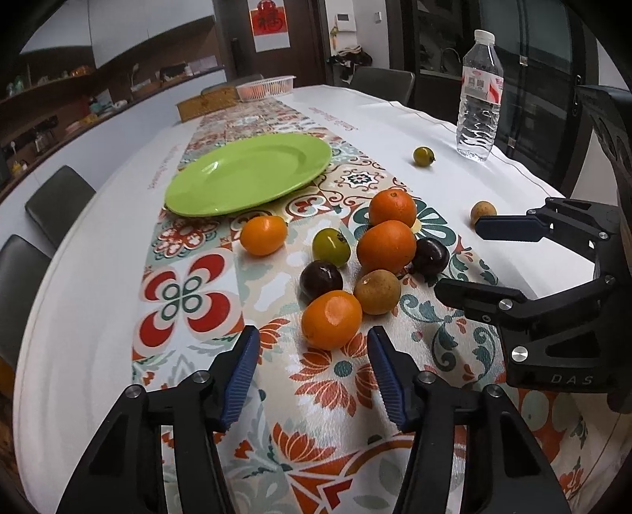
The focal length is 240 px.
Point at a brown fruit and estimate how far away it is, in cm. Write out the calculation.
Position in the image: (377, 291)
Endpoints: (368, 273), (390, 312)
Span in pixels = √((390 − 368)² + (312 − 273)²) = 45 px
Actual span ≈ 2.6 cm
Distance = focal length × actual span / span in pixels = 240 × 2.6 / 45 = 13.9 cm
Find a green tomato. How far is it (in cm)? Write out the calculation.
Position in the image: (330, 245)
Endpoints: (312, 241), (350, 252)
Span in pixels = √((350 − 312)² + (252 − 241)²) = 40 px
Actual span ≈ 2.7 cm
Distance = focal length × actual span / span in pixels = 240 × 2.7 / 40 = 16.2 cm
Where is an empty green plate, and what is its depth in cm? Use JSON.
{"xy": [248, 174], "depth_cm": 28.6}
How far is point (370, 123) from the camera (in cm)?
41.5
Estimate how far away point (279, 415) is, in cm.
11.2
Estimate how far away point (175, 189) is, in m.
0.264
